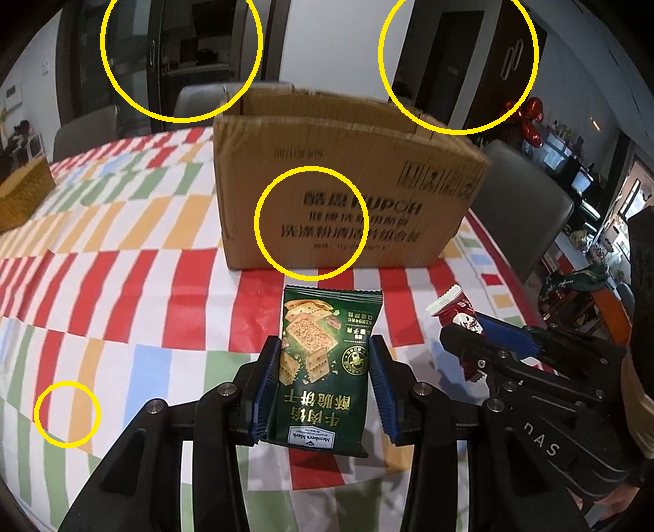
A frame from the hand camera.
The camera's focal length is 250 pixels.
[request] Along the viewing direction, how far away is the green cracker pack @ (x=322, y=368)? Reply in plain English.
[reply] I'd estimate 10.8 cm.
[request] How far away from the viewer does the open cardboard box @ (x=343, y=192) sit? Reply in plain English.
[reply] Maybe 18.2 cm.
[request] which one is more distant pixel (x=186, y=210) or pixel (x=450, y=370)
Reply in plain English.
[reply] I think pixel (x=186, y=210).
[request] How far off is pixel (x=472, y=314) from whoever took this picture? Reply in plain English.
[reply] Pixel (x=472, y=314) sits about 14.3 cm away.
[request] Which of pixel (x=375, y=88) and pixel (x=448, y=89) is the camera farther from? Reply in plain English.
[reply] It would be pixel (x=448, y=89).
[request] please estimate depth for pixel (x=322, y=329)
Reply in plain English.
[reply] Maybe 11.7 cm.
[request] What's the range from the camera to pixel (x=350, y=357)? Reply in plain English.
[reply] About 11.2 cm from the camera.
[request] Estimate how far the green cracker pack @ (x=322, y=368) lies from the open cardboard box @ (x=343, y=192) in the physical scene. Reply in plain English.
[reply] roughly 12.9 cm
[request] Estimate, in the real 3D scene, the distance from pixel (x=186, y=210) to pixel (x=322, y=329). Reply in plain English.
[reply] My estimate is 27.0 cm.
